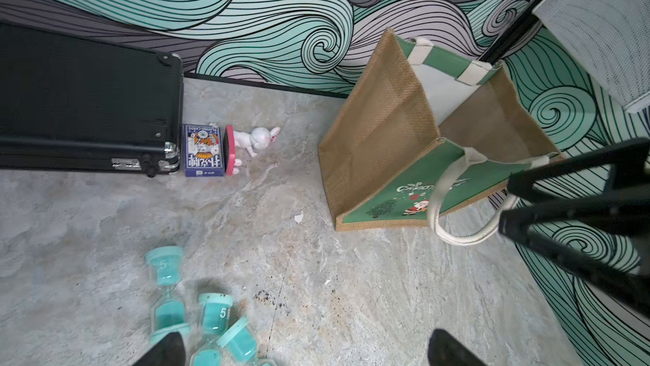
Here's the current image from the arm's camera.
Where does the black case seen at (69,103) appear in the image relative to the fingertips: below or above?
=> Above.
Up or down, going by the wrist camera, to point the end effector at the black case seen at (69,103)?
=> Up.
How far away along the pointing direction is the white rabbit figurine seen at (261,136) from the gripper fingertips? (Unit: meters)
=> Roughly 0.375 meters.
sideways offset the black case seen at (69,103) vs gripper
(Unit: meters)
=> Left: 0.313 meters.
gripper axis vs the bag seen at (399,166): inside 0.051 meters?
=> No.
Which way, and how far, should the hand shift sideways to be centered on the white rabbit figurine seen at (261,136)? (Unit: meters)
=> Left: 0.079 meters.
